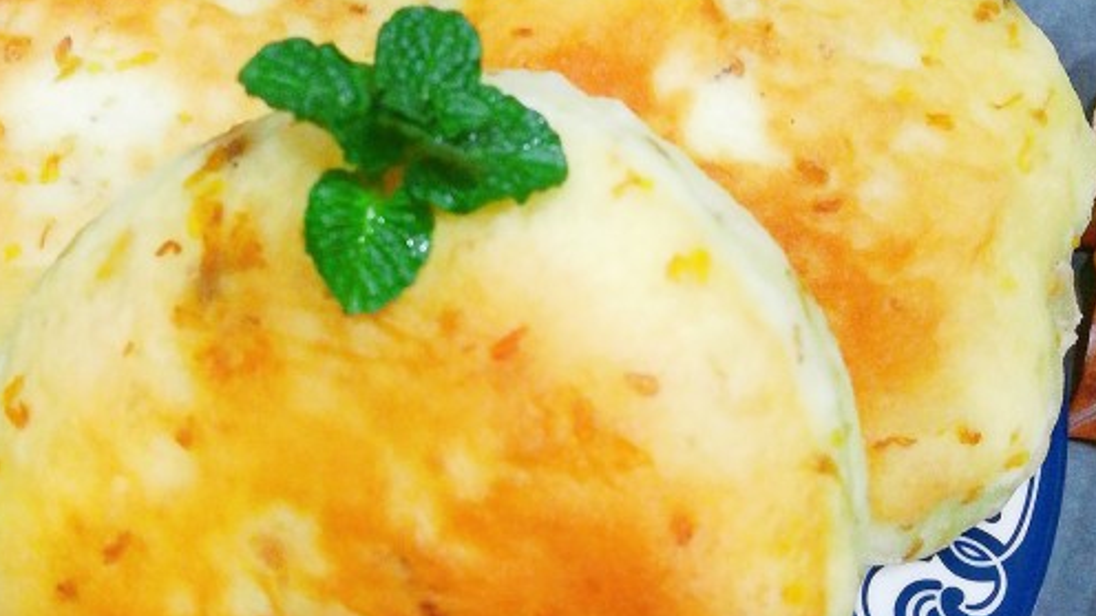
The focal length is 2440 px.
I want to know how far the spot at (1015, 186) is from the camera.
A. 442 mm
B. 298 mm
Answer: B
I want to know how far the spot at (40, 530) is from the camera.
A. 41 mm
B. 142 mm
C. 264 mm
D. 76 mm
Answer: C
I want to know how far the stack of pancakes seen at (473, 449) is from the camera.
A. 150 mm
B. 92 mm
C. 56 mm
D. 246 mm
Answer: D
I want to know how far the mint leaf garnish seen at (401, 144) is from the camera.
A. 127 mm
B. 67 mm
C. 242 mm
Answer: C
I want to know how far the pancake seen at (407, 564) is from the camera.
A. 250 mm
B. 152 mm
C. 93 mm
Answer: A
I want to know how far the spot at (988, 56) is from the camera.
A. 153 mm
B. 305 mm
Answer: B
